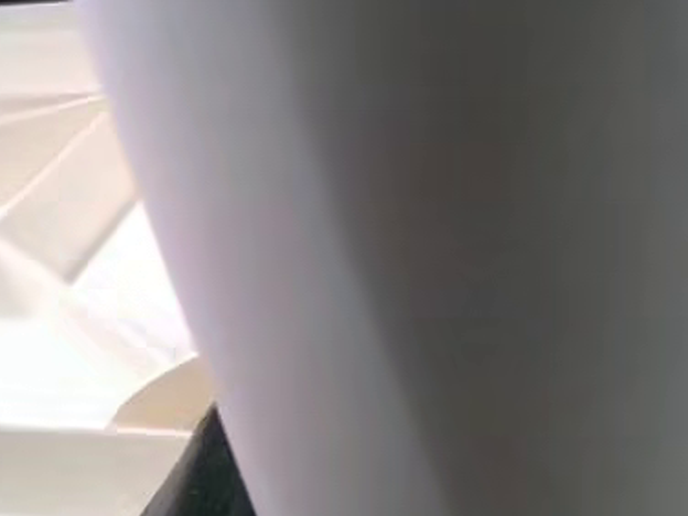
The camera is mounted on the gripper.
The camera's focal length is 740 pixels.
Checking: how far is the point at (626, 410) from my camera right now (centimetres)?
5.2cm.
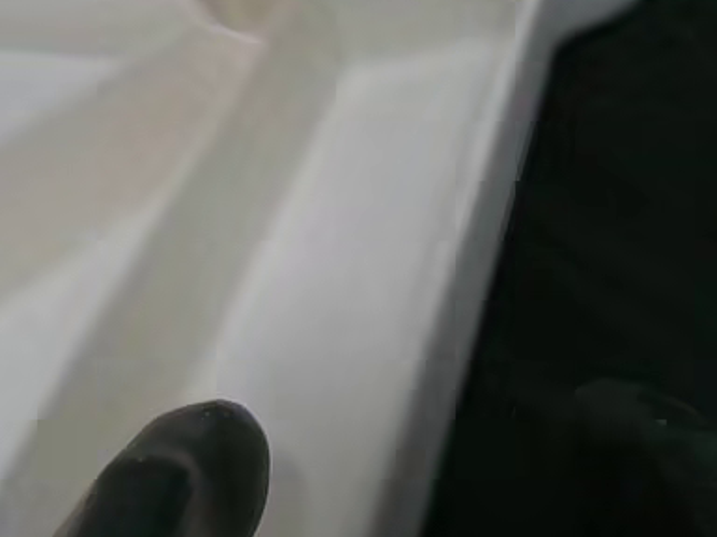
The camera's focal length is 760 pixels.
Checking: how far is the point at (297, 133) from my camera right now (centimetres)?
17.5cm.
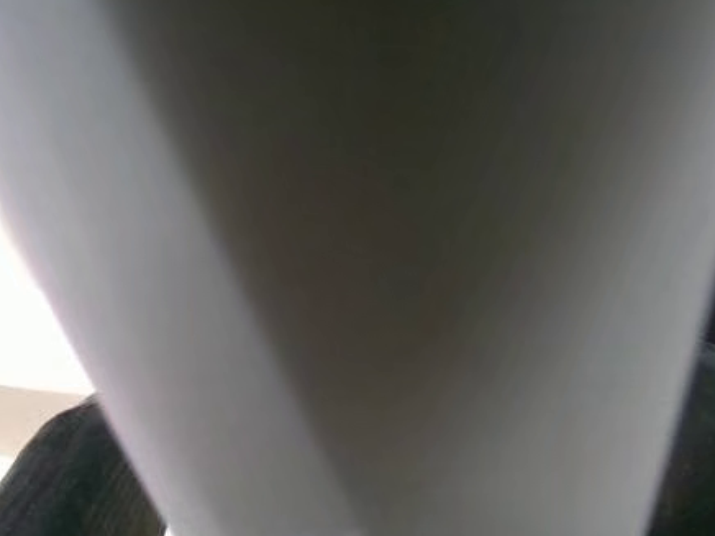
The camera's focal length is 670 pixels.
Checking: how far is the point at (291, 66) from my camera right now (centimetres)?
4.2cm.
